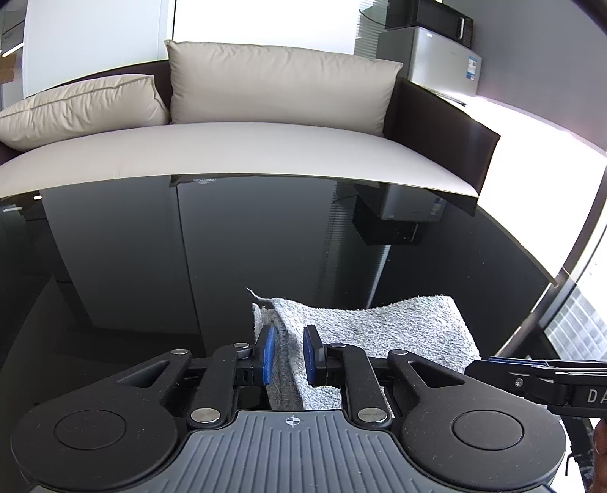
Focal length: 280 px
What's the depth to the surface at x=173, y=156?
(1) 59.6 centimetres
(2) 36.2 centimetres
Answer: 1
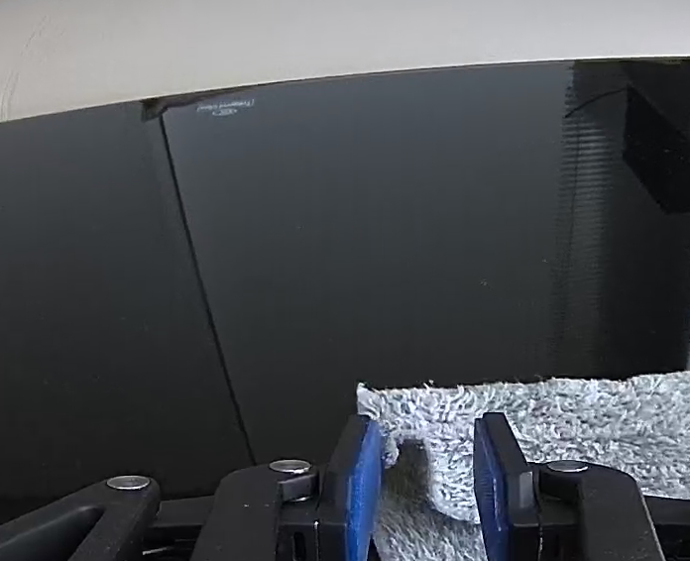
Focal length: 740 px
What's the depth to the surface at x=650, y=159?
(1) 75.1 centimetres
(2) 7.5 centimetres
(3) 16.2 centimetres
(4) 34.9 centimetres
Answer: 4
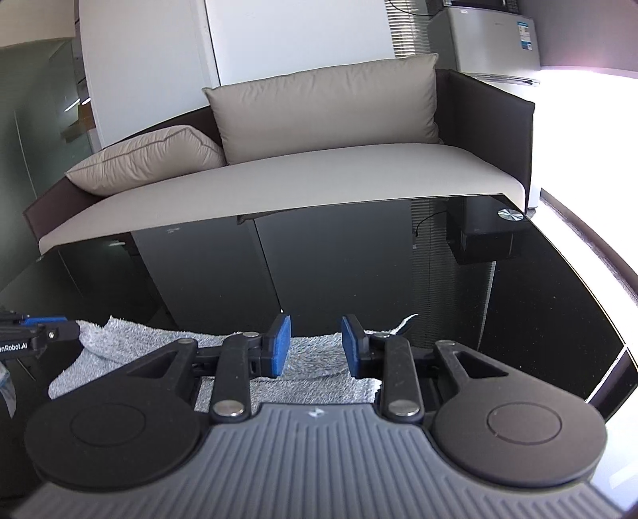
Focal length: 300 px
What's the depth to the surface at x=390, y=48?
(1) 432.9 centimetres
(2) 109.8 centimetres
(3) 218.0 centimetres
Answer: 2
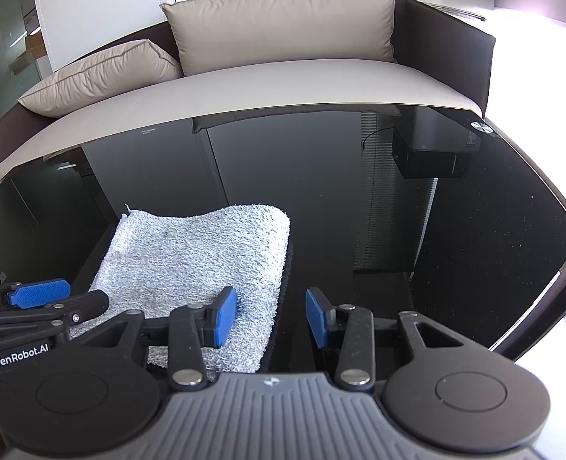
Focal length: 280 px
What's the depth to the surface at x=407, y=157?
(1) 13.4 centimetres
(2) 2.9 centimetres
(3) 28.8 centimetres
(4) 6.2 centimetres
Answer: 3
